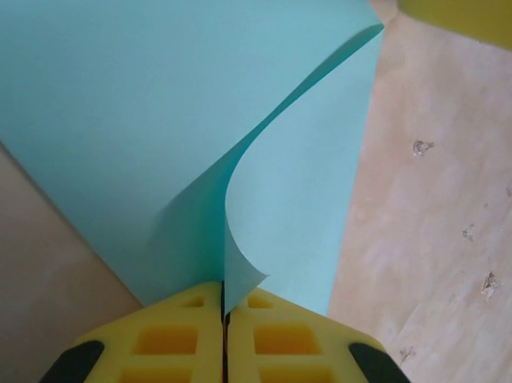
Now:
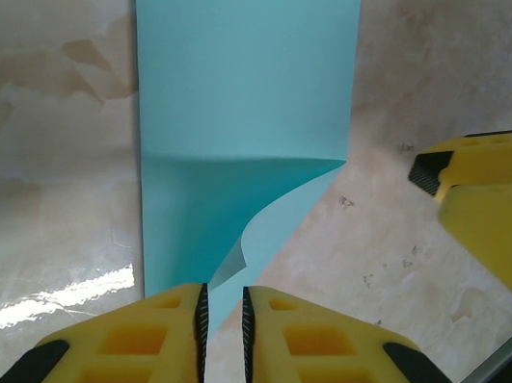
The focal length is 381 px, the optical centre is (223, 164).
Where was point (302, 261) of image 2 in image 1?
[382, 250]
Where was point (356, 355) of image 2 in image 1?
on the gripper
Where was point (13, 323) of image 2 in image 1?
out of view
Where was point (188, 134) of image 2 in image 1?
[149, 144]
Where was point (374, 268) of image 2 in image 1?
[474, 214]
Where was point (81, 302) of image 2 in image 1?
out of view
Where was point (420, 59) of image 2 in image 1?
out of view
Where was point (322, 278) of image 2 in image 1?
[413, 259]
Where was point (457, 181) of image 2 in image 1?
out of view
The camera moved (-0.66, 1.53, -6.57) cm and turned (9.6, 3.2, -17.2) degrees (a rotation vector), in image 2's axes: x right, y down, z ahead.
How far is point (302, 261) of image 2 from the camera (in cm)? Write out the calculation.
Match in image 1: (382, 250)
Lens distortion: small
Corrected for the turn = (382, 250) rotated by (-9.6, -3.2, 17.2) degrees = (324, 360)
Parallax in y = 360 - 261 = 99 px
Pixels from centre = 360 - 164 = 196 px
Depth = (focal length · move down - pixels from centre · move ahead) / parallax = (381 · 1.53 - 196 · (-6.57)) / 99 = (582.93 - (-1287.72)) / 99 = 1870.65 / 99 = 18.9 cm
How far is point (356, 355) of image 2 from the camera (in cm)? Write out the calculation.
Match in image 1: it moves with the camera, so can't triangulate
Estimated depth ≈ 6.0 cm
